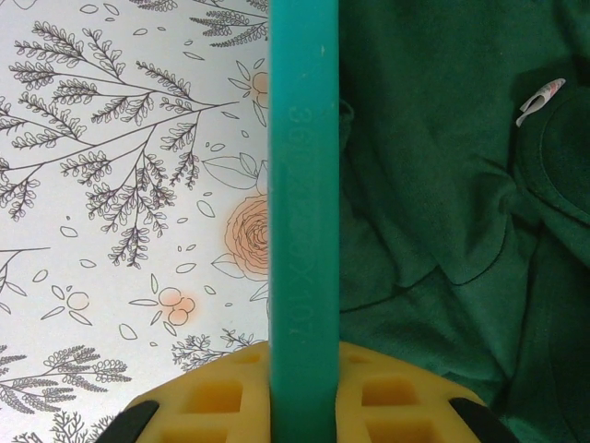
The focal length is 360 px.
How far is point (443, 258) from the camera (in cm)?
14.2
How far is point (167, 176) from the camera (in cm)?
15.9
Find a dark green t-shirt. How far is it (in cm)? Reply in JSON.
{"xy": [434, 203], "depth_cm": 14.0}
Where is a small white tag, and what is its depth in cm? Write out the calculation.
Location: (539, 100)
Edge pixels: (515, 123), (560, 78)
Span in pixels = sqrt((560 - 515)^2 + (123 - 78)^2) = 64 px
Physical span: about 2.7 cm
Distance from the camera = focal length * physical span / span in pixels = 360 * 2.7 / 64 = 15.2 cm
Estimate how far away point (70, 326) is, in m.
0.149
